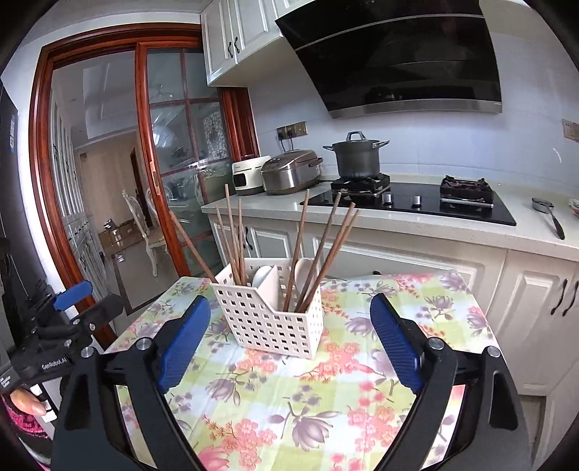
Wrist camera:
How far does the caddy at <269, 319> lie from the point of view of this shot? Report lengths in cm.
31
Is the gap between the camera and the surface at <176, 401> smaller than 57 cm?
Yes
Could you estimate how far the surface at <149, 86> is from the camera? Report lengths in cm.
101
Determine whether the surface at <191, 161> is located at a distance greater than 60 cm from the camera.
Yes
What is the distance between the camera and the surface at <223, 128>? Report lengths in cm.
155
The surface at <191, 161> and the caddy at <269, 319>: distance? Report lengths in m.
1.45
